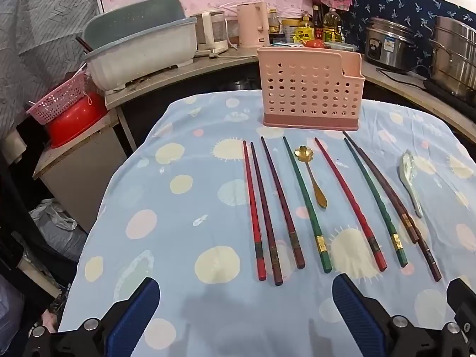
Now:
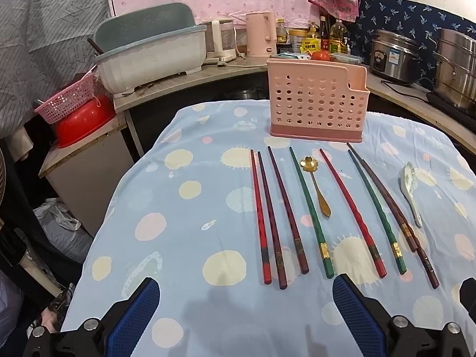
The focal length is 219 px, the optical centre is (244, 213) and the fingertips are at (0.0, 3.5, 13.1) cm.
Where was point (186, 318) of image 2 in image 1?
[183, 317]
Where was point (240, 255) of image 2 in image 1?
[233, 250]
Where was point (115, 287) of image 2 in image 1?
[107, 288]
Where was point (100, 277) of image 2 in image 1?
[92, 278]
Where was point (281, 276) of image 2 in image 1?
[276, 272]
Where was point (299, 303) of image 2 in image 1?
[295, 300]
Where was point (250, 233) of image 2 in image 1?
[243, 228]
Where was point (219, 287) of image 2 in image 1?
[213, 285]
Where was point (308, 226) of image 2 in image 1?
[303, 218]
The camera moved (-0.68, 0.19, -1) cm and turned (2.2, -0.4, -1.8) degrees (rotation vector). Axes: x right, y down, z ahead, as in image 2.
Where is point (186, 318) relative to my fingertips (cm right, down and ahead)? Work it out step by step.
Same point in image 1: (183, 317)
Lens distortion: too large to triangulate
Depth ≈ 18.3 cm
Right of the camera ≈ -5.4 cm
Down from the camera ≈ 9.8 cm
Offset = (right, down, depth) - fingertips = (-5.4, 9.8, 18.3) - (0.0, 3.5, 13.1) = (-5.4, 6.3, 5.2) cm
Between the fingers? no
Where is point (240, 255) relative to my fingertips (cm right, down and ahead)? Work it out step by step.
Same point in image 1: (233, 250)
Lens distortion: small
With the camera's turn undone = (233, 250) rotated by (-2.2, 0.4, 1.8) degrees = (233, 258)
Shift in x = 233 - 240 = -7 px, too small to triangulate
Depth ≈ 23.2 cm
Right of the camera = (x - centre x) × depth / focal length = (240 - 244) × 23.2 / 219 = -0.4 cm
Down from the camera = (y - centre y) × depth / focal length = (255 - 213) × 23.2 / 219 = 4.4 cm
Offset = (right, down, depth) - fingertips = (-0.4, 4.4, 23.2) - (0.0, 3.5, 13.1) = (-0.4, 0.9, 10.1) cm
Between the fingers? no
